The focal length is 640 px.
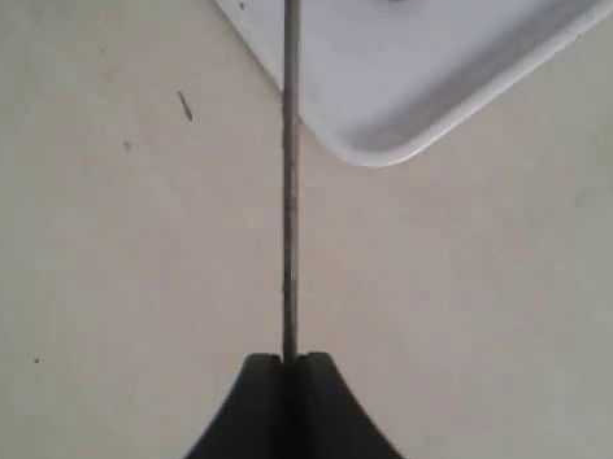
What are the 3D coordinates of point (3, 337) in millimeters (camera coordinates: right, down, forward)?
(-143, 51, 300)

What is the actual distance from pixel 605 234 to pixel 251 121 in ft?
0.522

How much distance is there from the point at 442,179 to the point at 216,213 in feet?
0.333

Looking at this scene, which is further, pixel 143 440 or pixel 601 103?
pixel 143 440

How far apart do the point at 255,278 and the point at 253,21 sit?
0.115 m

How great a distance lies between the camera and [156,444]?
0.295 metres

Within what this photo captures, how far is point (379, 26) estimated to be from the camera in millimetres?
280

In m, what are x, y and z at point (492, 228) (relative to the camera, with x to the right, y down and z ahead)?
(0.080, 0.000, 0.280)

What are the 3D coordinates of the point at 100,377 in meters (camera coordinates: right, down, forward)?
(-0.096, 0.069, 0.296)

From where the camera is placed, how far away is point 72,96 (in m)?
0.292

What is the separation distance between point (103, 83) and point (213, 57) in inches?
2.07

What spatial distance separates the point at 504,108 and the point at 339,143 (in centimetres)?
7.1

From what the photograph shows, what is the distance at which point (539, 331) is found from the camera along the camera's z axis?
0.280 metres

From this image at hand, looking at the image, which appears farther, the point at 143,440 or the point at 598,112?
the point at 143,440

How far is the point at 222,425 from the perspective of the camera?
90 millimetres

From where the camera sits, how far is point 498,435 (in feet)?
0.929

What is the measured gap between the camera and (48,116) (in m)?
0.294

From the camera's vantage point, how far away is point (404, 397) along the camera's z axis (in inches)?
11.27

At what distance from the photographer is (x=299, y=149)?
0.934 feet

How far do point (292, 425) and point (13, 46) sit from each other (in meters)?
0.257
